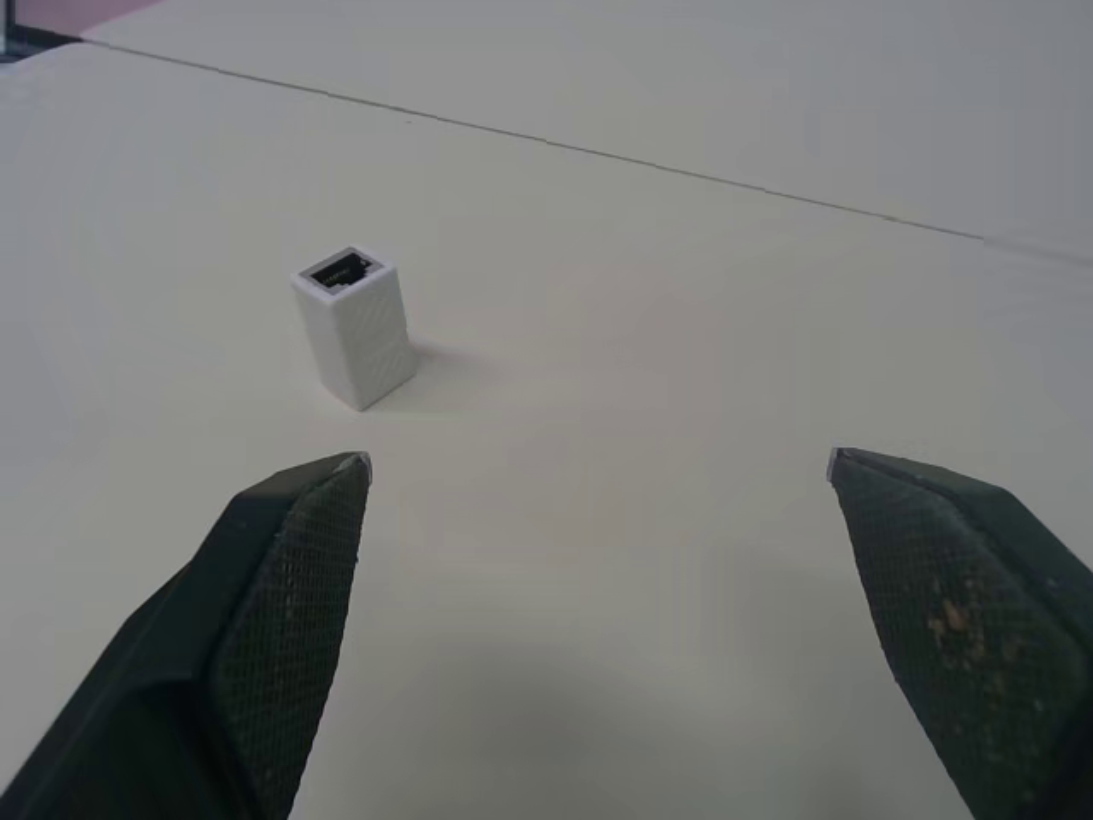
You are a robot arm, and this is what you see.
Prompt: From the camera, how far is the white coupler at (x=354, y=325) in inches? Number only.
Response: 6.8

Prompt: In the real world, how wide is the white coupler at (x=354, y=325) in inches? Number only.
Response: 1.0

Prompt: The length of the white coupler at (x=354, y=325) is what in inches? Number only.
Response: 1.7

